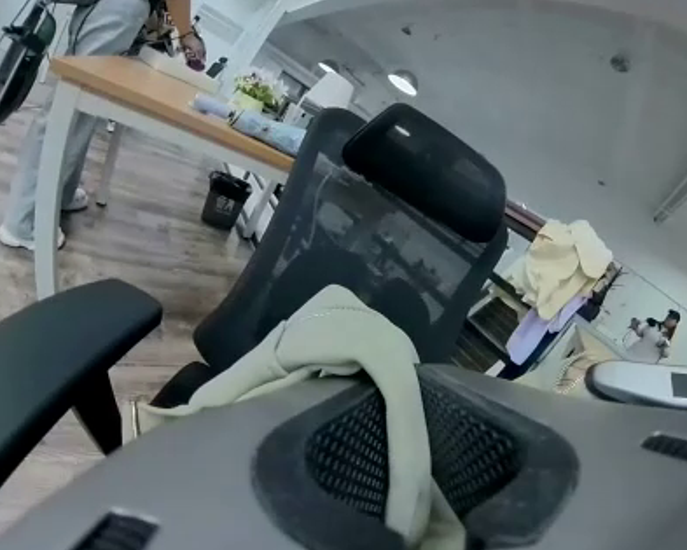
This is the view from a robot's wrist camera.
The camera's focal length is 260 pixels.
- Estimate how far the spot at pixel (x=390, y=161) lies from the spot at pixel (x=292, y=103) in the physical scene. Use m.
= 1.173
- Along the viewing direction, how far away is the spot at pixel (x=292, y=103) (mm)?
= 1295
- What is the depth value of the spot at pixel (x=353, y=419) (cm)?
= 8.5
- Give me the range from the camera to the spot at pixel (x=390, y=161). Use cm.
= 45.5
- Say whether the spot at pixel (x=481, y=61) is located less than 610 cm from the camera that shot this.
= Yes.
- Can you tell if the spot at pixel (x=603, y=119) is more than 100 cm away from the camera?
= Yes.
